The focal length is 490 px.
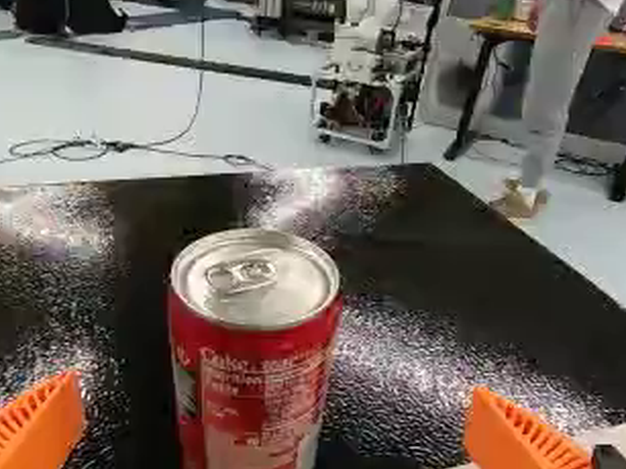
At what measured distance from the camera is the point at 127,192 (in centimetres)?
42.8

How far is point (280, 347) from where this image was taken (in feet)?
0.51

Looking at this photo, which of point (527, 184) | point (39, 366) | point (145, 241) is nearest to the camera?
point (39, 366)

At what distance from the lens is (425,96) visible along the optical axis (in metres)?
3.42

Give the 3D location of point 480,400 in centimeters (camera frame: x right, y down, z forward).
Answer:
(6.0, 6.1, 17.5)

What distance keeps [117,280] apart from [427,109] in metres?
3.35

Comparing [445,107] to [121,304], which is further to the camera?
[445,107]

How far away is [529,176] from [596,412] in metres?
2.32

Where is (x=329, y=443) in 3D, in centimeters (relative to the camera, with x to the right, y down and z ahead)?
(0.8, 10.4, 23.4)

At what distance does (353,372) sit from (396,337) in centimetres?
4.3

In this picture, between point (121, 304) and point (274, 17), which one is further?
point (274, 17)

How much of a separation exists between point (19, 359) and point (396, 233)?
0.952ft

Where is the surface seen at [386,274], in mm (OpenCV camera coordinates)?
(53, 31, 362)

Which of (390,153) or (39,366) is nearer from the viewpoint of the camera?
(39,366)

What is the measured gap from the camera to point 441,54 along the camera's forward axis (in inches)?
129.35

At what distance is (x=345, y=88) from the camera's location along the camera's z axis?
115.49 inches

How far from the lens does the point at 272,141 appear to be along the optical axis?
9.527 feet

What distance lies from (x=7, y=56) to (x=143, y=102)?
5.478 ft

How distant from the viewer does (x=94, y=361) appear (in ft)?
0.86

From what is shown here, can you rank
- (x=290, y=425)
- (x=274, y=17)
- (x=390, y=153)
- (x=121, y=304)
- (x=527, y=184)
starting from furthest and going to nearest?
(x=274, y=17)
(x=390, y=153)
(x=527, y=184)
(x=121, y=304)
(x=290, y=425)

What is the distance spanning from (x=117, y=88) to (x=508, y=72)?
8.569 ft

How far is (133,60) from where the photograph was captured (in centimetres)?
428.7

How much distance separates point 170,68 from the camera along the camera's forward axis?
13.655 ft
